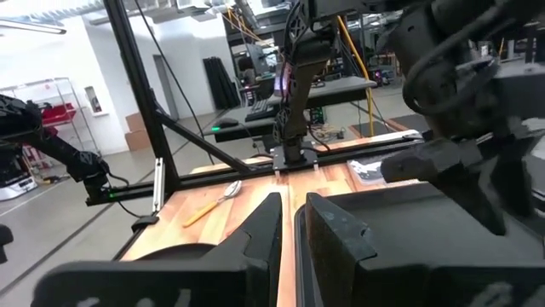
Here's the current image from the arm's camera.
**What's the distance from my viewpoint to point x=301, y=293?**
38.2cm

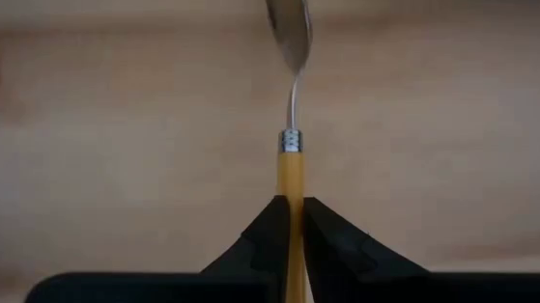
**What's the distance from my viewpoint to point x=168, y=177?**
16.7cm

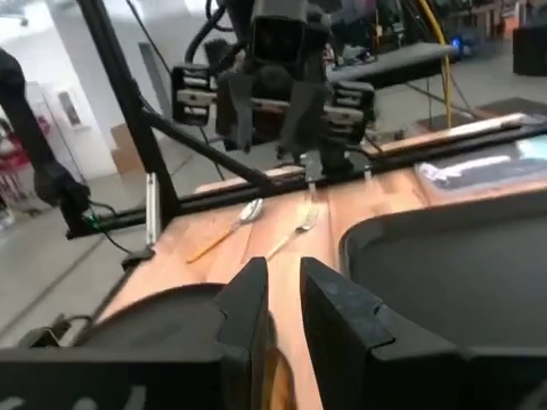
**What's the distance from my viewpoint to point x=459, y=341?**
34.4cm

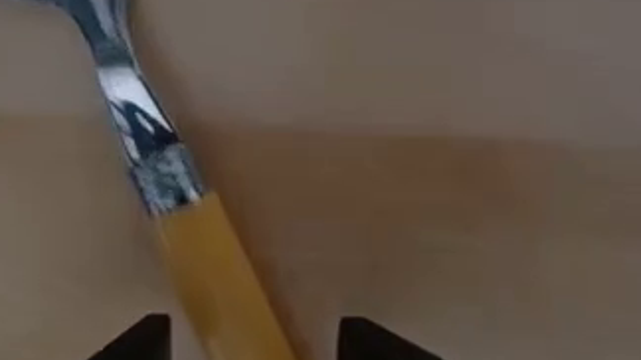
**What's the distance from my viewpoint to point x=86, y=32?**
10.9cm

